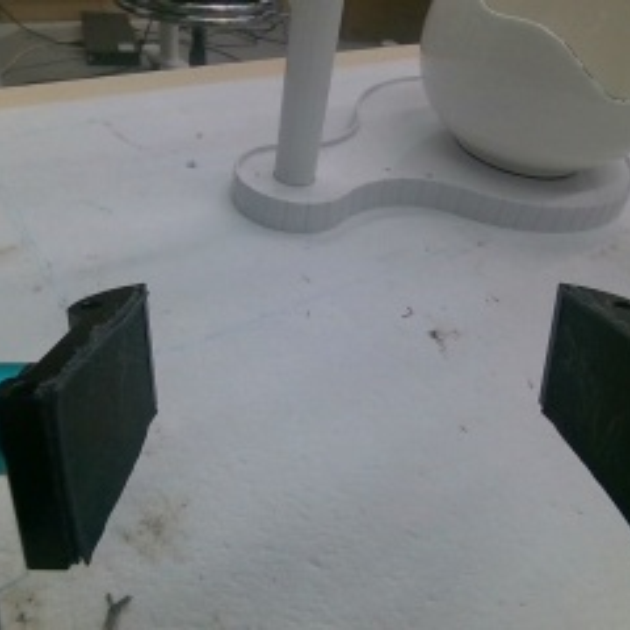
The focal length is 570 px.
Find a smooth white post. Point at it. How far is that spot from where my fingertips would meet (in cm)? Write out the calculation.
Where the fingertips would meet: at (348, 352), depth ≈ 11.4 cm
Smooth white post: at (308, 116), depth ≈ 25.2 cm
Ahead = object depth - fingertip depth = 25.2 - 11.4 = 13.8 cm
Right of the fingertips ≈ -0.6 cm
Down from the fingertips ≈ -9.5 cm
Straight-line distance = √(ahead² + right² + down²) = √(13.8² + (-0.6)² + (-9.5)²) = 16.8 cm
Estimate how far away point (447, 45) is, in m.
0.28
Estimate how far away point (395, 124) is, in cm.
33.8
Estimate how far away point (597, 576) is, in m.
0.16
